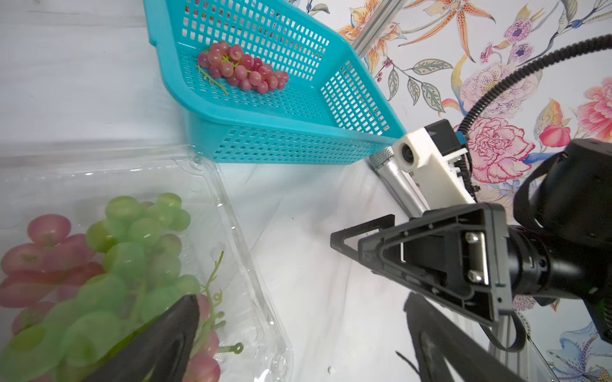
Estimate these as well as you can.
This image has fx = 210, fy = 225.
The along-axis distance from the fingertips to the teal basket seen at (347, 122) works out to 36.5 centimetres.
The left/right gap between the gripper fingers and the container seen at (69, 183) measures 18.4 centimetres left.
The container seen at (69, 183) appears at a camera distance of 16.8 centimetres.
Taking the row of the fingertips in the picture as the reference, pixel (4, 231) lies above it.
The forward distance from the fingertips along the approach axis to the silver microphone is 31.8 centimetres.
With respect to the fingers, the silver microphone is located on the right.
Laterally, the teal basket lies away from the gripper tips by 8.7 centimetres right.
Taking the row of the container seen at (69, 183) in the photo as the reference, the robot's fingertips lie below it.
